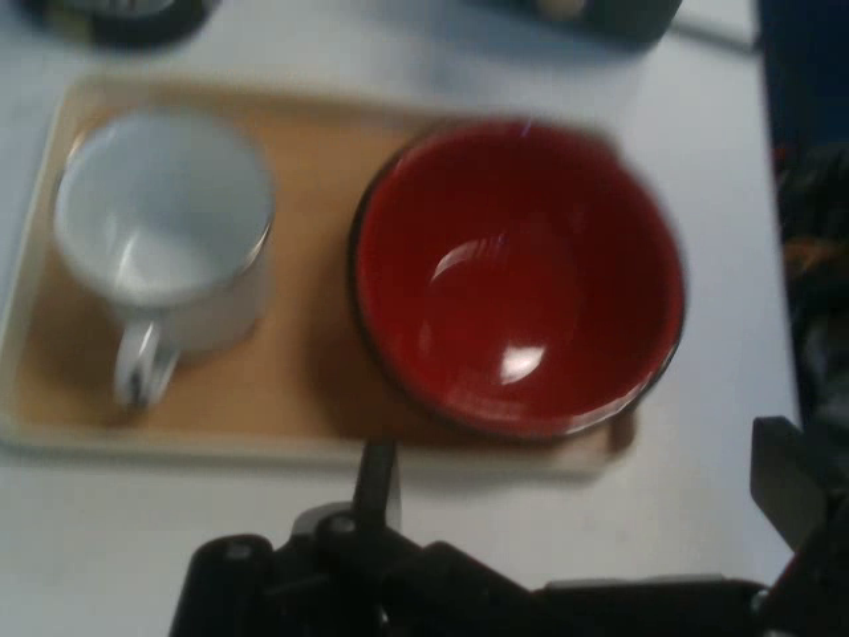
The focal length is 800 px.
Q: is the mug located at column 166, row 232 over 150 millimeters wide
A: No.
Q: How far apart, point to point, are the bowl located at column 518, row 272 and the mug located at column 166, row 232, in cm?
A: Just about 17.3 centimeters.
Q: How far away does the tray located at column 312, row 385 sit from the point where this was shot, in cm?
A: About 38.6 centimeters.
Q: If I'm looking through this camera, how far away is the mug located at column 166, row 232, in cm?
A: 35.4 centimeters.
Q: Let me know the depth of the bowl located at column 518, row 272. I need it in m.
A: 0.414 meters, roughly.
